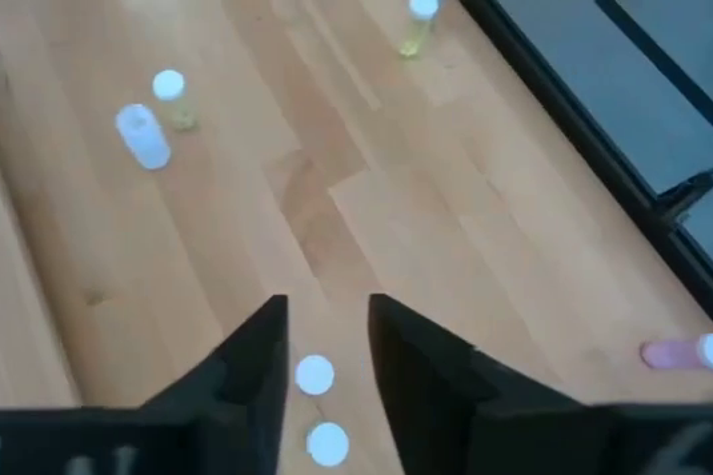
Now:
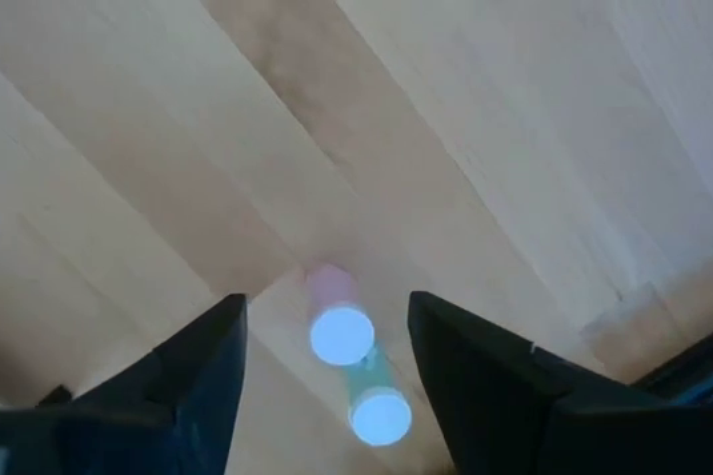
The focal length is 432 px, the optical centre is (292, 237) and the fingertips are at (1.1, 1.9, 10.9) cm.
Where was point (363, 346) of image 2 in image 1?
[326, 383]
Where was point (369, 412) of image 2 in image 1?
[322, 436]
